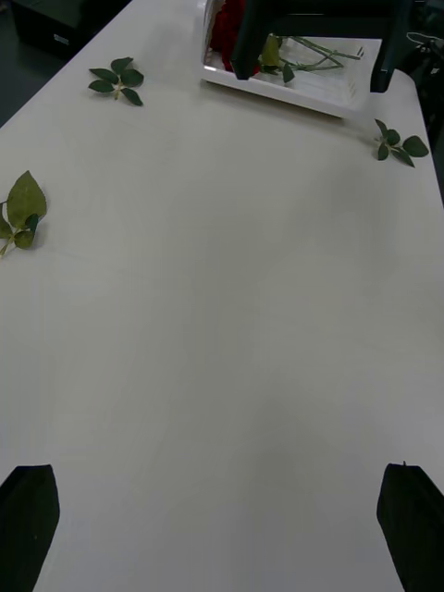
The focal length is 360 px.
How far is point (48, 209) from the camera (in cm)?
45.7
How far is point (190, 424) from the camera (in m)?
0.355
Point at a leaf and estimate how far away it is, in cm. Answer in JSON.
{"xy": [415, 146], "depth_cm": 74.5}
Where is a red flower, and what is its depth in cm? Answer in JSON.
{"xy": [226, 30], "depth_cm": 69.6}
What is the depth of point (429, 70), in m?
0.927
